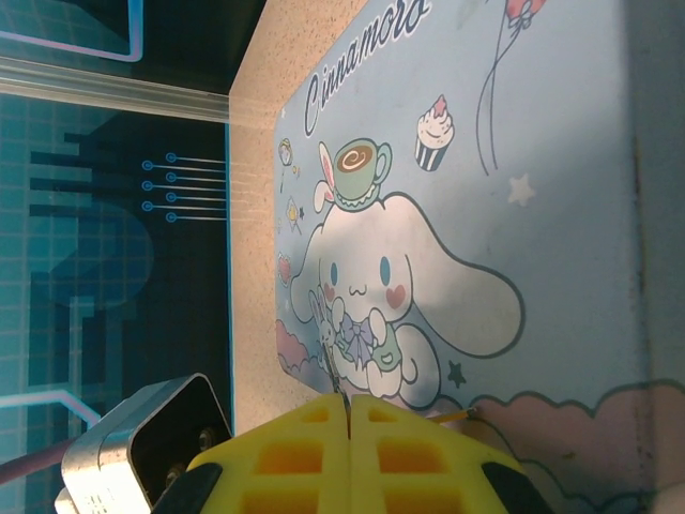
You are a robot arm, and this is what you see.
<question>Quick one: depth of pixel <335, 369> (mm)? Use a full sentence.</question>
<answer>From where the picture was taken, pixel <335, 369> is about 149 mm away.</answer>
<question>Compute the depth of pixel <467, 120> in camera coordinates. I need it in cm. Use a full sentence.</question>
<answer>Relative to the camera, pixel <467, 120> sits at a depth of 8.9 cm.</answer>
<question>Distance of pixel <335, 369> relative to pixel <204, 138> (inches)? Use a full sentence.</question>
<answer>distance from pixel <204, 138> to pixel <335, 369> is roughly 29.3 in</answer>
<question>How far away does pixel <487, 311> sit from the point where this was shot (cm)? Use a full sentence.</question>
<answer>In this image, the depth of pixel <487, 311> is roughly 8.5 cm.</answer>
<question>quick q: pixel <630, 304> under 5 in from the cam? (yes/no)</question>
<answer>Yes</answer>
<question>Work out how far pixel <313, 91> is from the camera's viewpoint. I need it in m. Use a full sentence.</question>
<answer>Along the camera's viewing axis, pixel <313, 91> is 0.160 m out.</answer>
